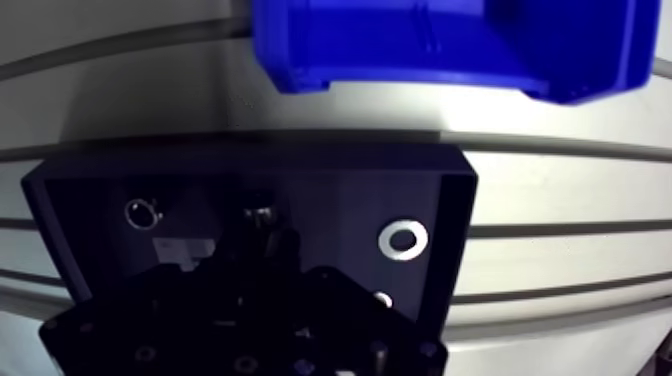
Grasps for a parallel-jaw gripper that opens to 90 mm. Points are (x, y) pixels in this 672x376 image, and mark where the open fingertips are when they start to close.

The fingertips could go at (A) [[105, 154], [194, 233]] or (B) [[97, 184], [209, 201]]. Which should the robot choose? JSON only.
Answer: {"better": "B", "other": "blocked"}

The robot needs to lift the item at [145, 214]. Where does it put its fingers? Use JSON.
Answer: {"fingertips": [[119, 216], [184, 192]]}

